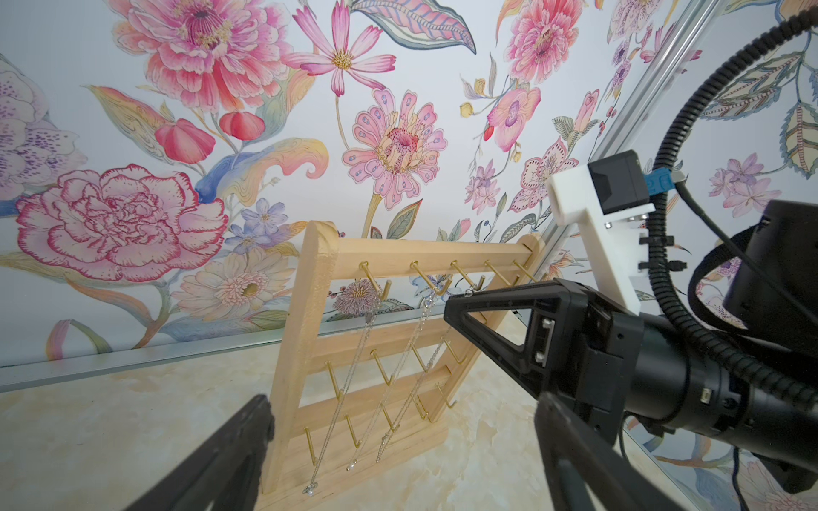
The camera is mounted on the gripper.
Lateral offset, tool tip to the pale wooden jewelry display stand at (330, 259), in millimetres?
42 left
How far off is the pale wooden jewelry display stand from whoever took this picture, in millimetres? Just the number.
160
How far is the pale wooden jewelry display stand from the tool's pointing line, up or down, in the wrist camera image, in millimetres?
11 up
